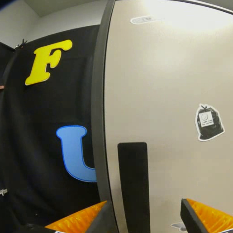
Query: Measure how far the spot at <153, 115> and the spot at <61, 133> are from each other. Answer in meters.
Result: Around 0.589m, point to point.
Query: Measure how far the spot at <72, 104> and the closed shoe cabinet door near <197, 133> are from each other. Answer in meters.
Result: Around 0.630m, point to point.
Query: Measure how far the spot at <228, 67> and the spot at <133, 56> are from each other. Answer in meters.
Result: Around 0.139m, point to point.
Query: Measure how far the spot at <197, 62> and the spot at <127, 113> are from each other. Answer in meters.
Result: Around 0.129m, point to point.
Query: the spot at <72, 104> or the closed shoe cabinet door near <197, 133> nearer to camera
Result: The closed shoe cabinet door near <197, 133> is the nearer one.
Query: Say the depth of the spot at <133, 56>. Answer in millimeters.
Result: It's roughly 191mm from the lens.
